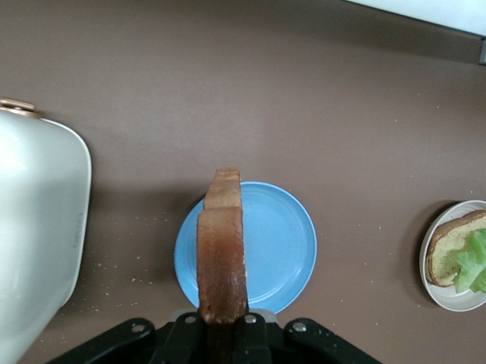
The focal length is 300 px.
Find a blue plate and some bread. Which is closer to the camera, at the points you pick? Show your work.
Blue plate: pixel (279, 233), depth ~ 42.5 cm
Bread: pixel (448, 240), depth ~ 48.8 cm
Compare the depths: 42.5 < 48.8
Answer: blue plate
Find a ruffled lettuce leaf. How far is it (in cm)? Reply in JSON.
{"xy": [471, 259], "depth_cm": 47.2}
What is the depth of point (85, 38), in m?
0.344
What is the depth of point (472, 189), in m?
0.522
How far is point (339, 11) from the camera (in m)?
0.422
